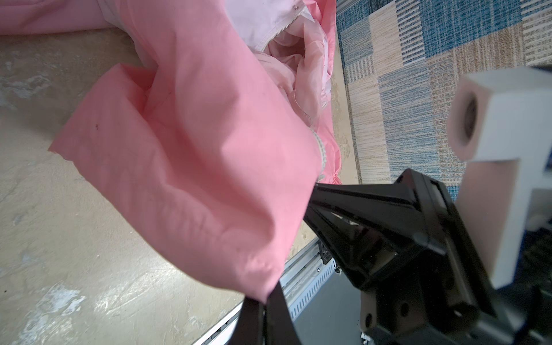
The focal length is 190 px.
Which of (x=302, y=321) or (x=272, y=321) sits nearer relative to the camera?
(x=272, y=321)

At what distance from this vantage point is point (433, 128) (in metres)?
0.642

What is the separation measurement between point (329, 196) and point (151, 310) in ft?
0.953

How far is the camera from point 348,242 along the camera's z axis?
5.81 inches

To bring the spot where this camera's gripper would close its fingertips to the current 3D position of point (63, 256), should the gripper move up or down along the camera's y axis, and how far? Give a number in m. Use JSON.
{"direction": "down", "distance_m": 0.042}

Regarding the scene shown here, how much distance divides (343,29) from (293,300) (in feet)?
3.050

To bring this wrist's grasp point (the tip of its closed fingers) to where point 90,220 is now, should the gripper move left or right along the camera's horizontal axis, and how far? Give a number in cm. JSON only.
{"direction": "left", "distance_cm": 20.5}

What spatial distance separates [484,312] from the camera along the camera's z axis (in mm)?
80

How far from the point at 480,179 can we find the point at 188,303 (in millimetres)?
357

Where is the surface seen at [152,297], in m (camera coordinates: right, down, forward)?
(-0.155, 0.168, 0.266)

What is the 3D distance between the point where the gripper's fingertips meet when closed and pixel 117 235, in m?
0.240

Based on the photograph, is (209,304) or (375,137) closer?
(209,304)

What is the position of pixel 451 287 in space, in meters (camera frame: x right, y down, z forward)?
(0.089, 0.054, 0.092)

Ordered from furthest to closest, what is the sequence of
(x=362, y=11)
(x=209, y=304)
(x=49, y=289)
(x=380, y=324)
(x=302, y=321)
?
(x=362, y=11), (x=302, y=321), (x=209, y=304), (x=49, y=289), (x=380, y=324)

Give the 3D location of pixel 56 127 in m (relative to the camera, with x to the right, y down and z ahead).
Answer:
(-0.231, -0.041, 0.213)

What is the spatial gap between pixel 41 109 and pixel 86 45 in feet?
0.290

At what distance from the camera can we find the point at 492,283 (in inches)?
3.47

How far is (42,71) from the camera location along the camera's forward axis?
0.209 meters

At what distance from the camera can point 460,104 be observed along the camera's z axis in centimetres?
8.6

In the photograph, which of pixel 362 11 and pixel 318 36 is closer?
pixel 318 36

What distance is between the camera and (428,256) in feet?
0.336

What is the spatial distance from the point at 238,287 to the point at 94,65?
1.005 feet

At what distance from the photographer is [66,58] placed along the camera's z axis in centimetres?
22.2

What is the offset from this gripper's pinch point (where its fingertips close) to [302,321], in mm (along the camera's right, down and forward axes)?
(92, 304, 379)

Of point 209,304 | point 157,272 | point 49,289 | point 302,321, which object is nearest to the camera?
point 49,289

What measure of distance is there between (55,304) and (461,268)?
0.349 meters

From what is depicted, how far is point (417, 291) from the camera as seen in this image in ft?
0.345
